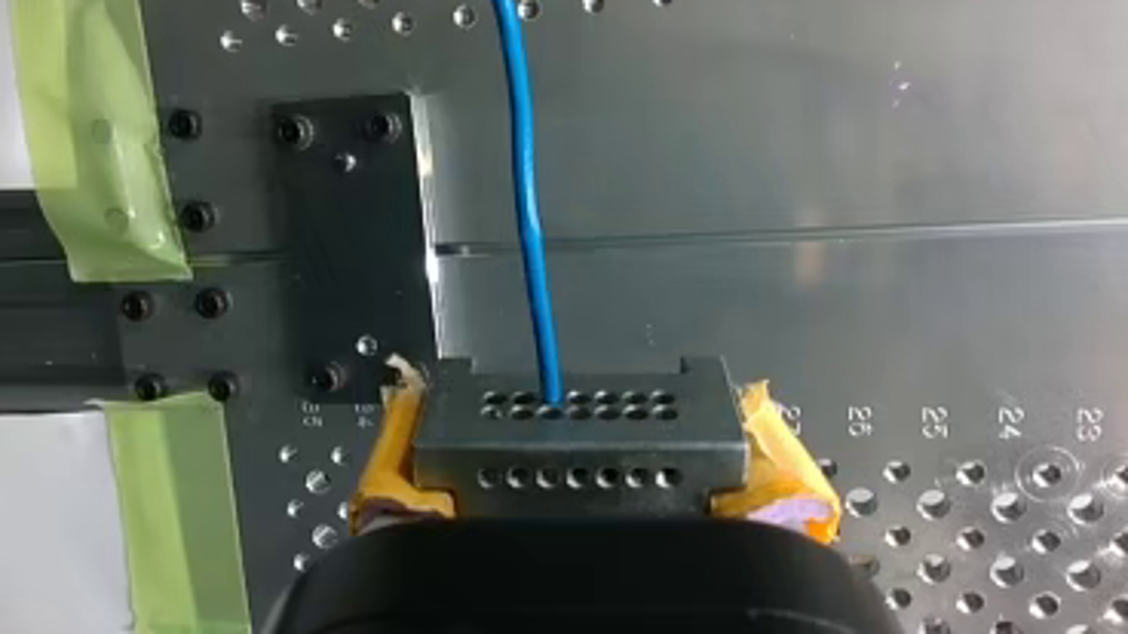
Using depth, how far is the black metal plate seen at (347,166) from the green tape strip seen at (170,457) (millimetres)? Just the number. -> 133
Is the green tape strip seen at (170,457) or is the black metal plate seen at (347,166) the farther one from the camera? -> green tape strip
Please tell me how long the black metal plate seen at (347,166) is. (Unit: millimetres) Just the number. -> 97
